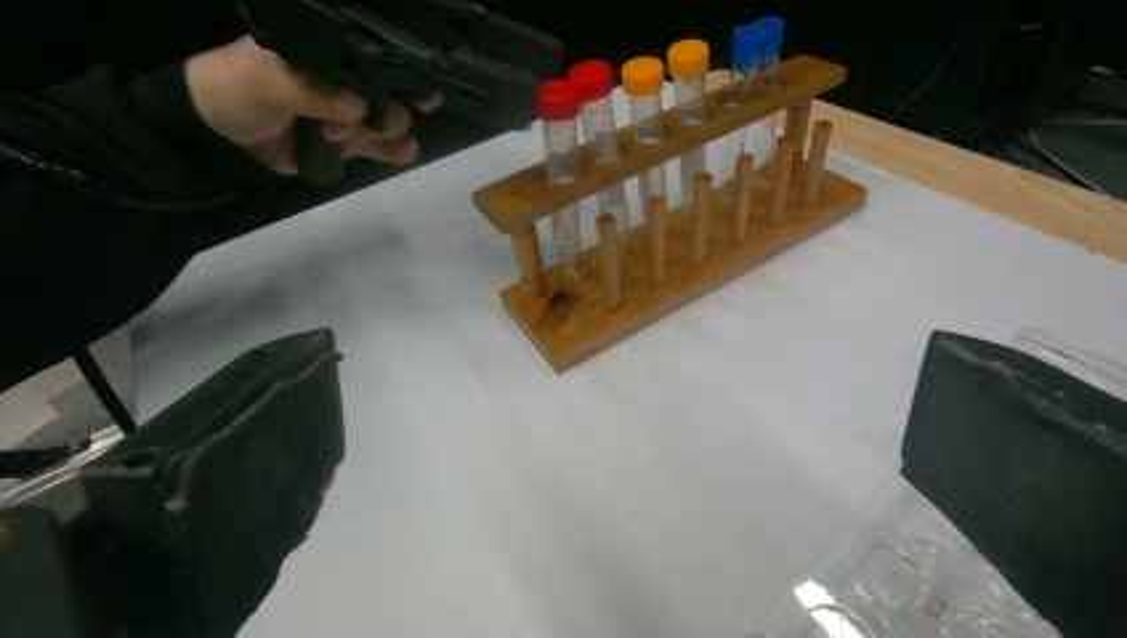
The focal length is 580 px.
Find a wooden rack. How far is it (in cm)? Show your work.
Location: (703, 245)
Edges: (516, 281), (828, 139)
Size in pixels = sqrt((828 - 516)^2 + (281 - 139)^2) = 343 px
Physical size: about 19.8 cm
Depth = focal length * physical size / size in pixels = 580 * 19.8 / 343 = 33.5 cm
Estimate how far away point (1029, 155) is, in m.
1.47
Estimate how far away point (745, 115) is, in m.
0.33
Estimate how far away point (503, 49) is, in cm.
28.0
